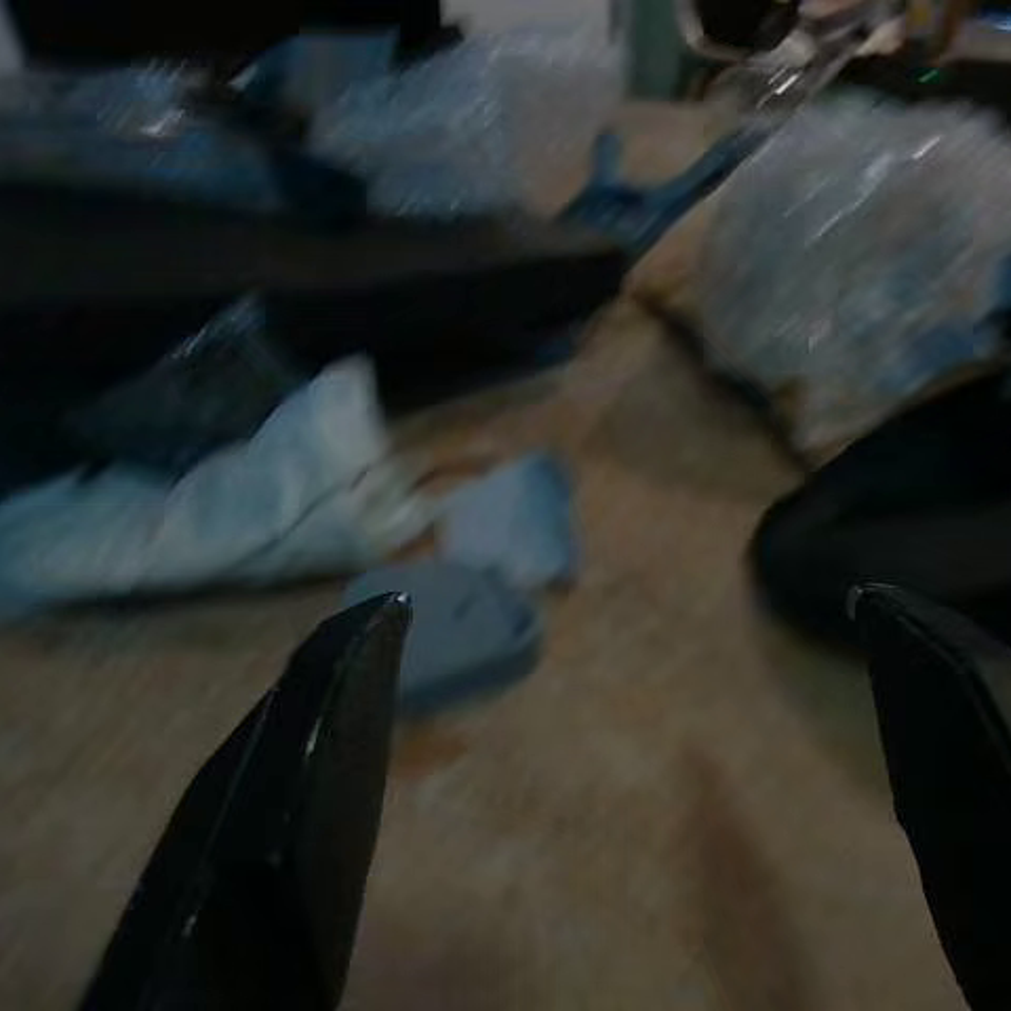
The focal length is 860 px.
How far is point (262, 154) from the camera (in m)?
0.263
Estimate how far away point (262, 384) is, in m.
0.206
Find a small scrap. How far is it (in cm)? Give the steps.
Position in the image: (506, 527)
Opposite edges: (437, 521), (576, 521)
Size in pixels = 576 - 437 = 139 px
True size ≈ 3.2 cm
Depth = focal length · true size / size in pixels = 860 · 3.2 / 139 = 19.8 cm
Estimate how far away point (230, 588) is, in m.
0.188
